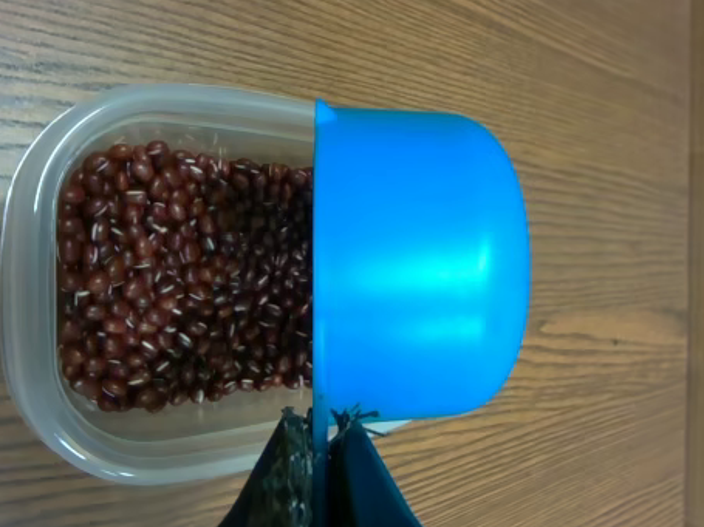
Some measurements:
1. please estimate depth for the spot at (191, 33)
About 21.3 centimetres from the camera.
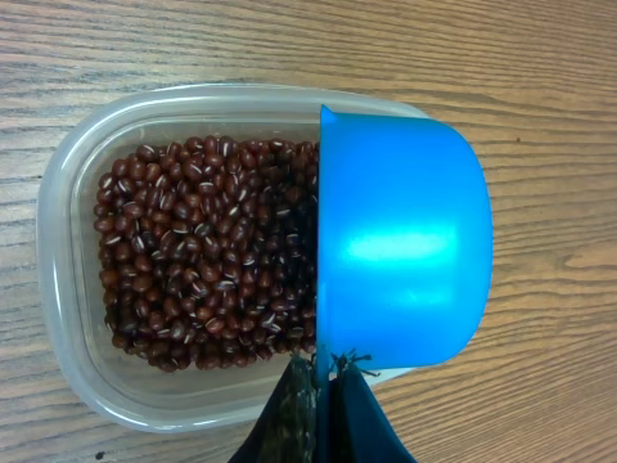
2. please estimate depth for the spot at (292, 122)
About 16.3 centimetres from the camera.
